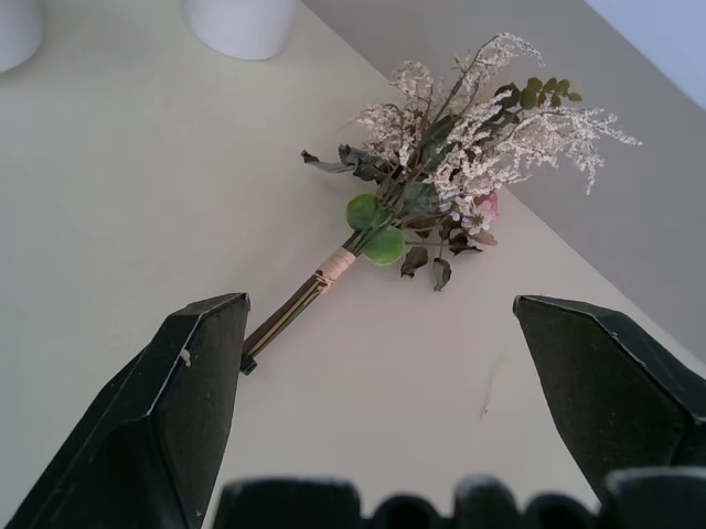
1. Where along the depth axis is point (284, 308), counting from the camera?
About 24.4 cm.
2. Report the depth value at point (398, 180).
About 27.4 cm.
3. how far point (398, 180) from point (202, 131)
About 13.4 cm.
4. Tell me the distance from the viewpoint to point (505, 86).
About 30.1 cm.
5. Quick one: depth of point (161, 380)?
About 6.3 cm.
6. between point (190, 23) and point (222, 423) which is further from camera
Point (190, 23).
